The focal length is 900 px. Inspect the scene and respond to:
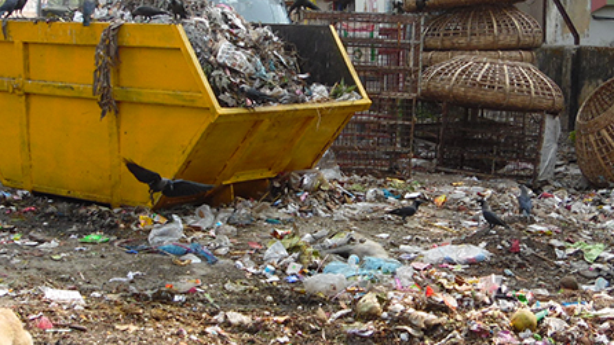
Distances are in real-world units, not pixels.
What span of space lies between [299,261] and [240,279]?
0.50 metres

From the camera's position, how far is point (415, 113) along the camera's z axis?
9578 millimetres

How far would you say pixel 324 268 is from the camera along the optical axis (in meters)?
5.73

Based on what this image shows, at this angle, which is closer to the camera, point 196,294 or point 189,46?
point 196,294

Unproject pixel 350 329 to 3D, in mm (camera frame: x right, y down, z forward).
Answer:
(225, 815, 4656)

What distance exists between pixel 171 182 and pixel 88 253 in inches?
29.0

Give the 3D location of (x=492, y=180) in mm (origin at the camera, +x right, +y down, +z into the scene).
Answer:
(1928, 86, 9347)

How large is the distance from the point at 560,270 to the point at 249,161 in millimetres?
2512

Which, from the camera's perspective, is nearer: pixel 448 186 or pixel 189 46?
pixel 189 46

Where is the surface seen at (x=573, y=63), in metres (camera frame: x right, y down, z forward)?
(3.46, -1.41, 11.66)

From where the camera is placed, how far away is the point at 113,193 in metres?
6.88

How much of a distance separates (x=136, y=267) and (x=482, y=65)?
4.82 meters

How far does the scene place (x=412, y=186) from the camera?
868 centimetres

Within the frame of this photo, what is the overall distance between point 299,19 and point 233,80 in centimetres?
441

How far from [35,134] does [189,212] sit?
150 centimetres

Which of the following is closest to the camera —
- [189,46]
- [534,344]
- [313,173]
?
[534,344]

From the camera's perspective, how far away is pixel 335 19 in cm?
890

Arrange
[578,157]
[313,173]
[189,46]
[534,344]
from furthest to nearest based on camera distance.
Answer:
1. [578,157]
2. [313,173]
3. [189,46]
4. [534,344]

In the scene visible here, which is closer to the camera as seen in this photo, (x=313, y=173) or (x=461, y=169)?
(x=313, y=173)

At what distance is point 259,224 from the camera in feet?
22.5

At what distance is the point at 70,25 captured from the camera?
6.81m

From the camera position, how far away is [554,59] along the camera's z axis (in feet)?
40.2

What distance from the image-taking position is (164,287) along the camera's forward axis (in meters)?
5.30
